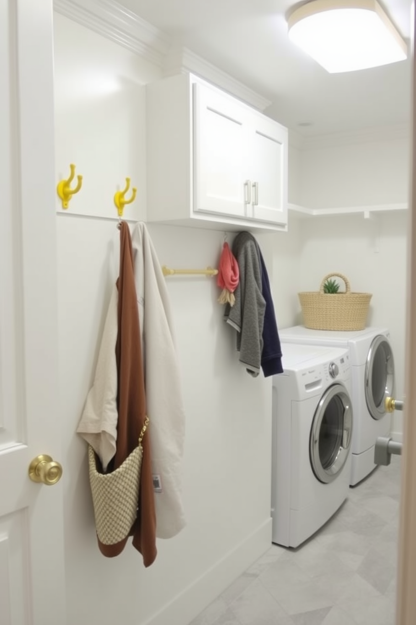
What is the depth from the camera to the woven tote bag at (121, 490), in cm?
157.0
